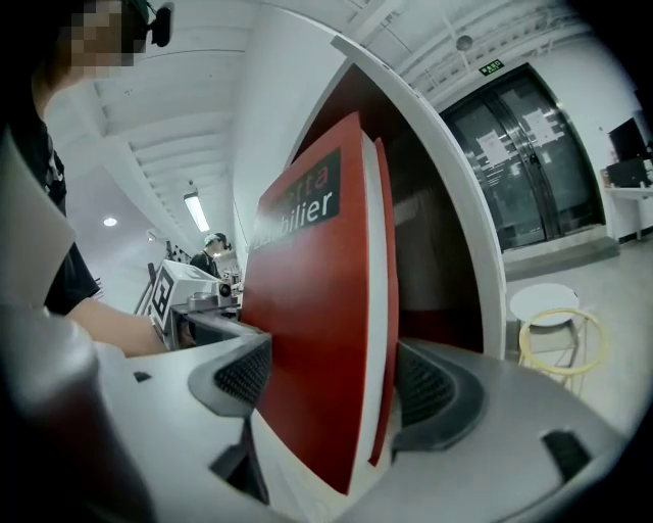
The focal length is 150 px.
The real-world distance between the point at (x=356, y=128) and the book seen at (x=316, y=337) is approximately 16.4 centimeters.
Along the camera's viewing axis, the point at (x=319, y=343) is 9.5 centimeters out.
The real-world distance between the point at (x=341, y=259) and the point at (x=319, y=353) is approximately 6.4 centimeters.
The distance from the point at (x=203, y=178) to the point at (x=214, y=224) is 150.3 centimeters.
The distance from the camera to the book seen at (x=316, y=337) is 9.7 centimeters.
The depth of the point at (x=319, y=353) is 9.4 centimeters.
